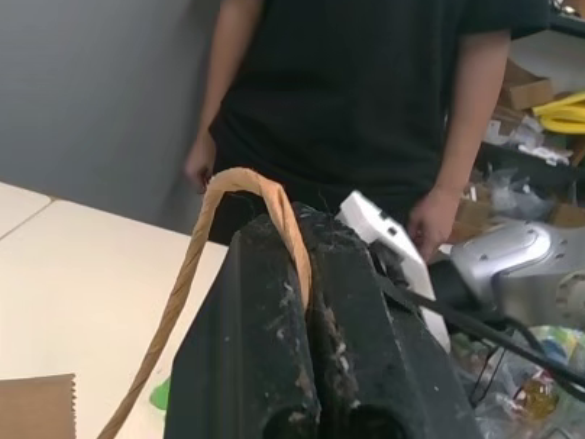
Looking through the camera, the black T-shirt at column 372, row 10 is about 83.9 centimeters away.
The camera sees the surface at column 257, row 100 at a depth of 90.9 centimeters.
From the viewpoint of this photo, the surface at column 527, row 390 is 153.1 centimeters away.
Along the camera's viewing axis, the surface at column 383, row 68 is 86.9 centimeters out.
